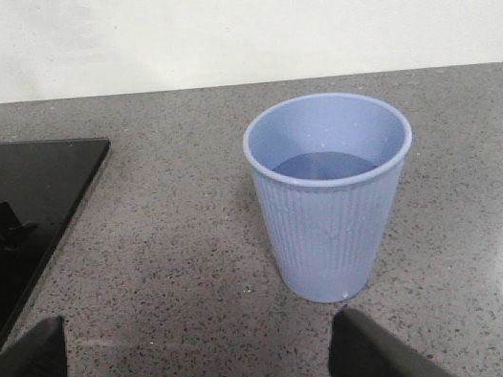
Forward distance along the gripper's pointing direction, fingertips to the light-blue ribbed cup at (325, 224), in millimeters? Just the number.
116
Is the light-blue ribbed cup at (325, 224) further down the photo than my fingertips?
no
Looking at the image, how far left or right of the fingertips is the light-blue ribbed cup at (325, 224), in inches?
right: 2.5
